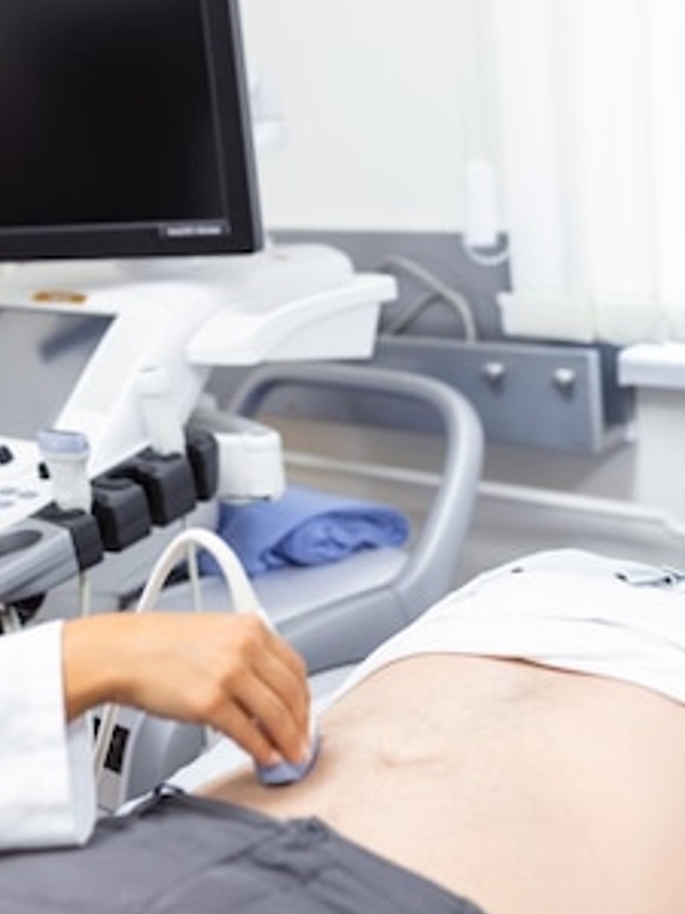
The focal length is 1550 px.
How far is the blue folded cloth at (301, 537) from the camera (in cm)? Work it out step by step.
Endpoints: (234, 552), (401, 512)
Actual span ~ 22.0 cm
Span in the image = sqrt((401 - 234)**2 + (552 - 512)**2) = 172 px
Distance from the camera = focal length * actual span / span in the image = 1550 * 22.0 / 172 = 198.3 cm
